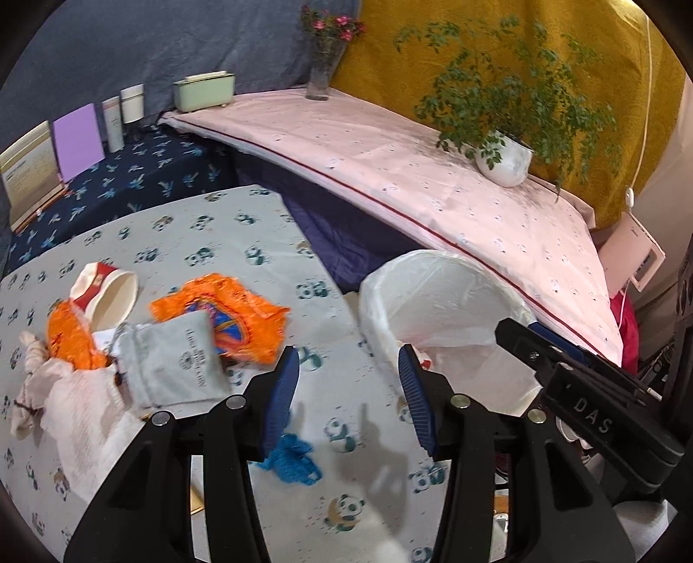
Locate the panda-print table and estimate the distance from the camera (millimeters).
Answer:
(225, 242), 318 millimeters

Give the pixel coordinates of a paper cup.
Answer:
(108, 292)

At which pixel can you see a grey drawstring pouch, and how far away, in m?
[173,359], 0.177 m

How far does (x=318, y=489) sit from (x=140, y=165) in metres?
0.767

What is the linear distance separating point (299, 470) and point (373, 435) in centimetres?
7.3

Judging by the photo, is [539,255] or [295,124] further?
[295,124]

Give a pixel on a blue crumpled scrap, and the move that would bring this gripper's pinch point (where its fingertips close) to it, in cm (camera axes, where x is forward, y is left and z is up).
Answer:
(294, 459), offset (3.3, 3.9, -9.8)

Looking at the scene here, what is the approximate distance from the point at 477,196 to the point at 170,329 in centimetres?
57.5

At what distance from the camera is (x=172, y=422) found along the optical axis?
0.061m

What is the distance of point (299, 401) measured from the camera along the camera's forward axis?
0.212m

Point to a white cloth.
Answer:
[73,407]

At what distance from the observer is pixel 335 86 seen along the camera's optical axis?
3.155 ft

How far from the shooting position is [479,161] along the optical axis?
0.602 m

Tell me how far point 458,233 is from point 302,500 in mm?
379

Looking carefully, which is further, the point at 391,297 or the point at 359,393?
the point at 391,297

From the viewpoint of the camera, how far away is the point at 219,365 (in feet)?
0.619

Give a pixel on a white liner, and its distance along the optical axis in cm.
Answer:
[437, 281], 39.4 cm

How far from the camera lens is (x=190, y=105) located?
57.9 centimetres

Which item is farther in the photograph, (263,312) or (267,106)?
(267,106)

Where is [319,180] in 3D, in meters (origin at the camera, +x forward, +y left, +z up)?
(0.429, 0.047, 0.171)

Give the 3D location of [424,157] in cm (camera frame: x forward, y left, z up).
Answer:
(58.6, -18.7, 30.3)

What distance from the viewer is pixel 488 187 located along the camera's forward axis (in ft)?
1.865

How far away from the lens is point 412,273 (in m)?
0.368
